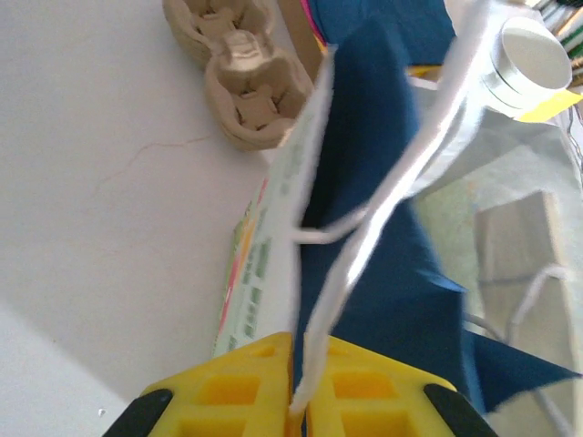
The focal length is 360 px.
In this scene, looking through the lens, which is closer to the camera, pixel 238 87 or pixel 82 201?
pixel 82 201

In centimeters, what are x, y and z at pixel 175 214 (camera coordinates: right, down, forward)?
(-11.7, -0.4, 36.0)

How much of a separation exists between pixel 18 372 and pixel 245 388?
31.3cm

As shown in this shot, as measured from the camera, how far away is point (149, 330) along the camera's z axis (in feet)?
1.06

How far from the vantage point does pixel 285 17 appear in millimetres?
461

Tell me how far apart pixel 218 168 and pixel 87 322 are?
191 mm

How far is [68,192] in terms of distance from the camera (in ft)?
1.10

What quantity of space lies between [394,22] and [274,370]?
484 mm

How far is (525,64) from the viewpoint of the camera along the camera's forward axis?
34.2 centimetres

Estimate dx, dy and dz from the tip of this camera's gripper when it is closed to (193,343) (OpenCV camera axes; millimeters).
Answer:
(-93, 82, 237)

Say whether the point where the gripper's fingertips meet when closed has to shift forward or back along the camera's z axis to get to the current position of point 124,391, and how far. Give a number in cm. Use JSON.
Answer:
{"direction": "forward", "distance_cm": 21.0}

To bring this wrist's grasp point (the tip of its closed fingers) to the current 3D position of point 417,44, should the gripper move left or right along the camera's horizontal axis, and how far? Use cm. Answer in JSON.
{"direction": "right", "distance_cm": 15.6}

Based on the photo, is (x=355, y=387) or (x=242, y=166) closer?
(x=355, y=387)

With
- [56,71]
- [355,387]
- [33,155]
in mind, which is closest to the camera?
[355,387]

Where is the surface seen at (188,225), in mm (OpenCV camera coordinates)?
(-105, 7, 361)

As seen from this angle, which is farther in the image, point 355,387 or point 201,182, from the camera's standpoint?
point 201,182

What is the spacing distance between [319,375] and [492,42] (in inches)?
15.76

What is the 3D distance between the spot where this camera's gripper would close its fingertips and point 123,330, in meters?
0.28

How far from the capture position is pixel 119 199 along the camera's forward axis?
348 mm

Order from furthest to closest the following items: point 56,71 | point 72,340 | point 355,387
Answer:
point 56,71
point 72,340
point 355,387

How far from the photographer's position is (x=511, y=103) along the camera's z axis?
36.2 centimetres

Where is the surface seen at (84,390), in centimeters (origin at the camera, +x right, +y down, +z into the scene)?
(-17.3, 14.3, 29.5)

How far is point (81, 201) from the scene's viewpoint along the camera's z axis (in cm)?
33.7

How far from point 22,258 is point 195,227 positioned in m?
0.15

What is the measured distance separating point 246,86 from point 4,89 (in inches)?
9.25

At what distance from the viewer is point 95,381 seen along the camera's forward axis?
299 mm

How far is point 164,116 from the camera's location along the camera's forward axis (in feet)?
1.27
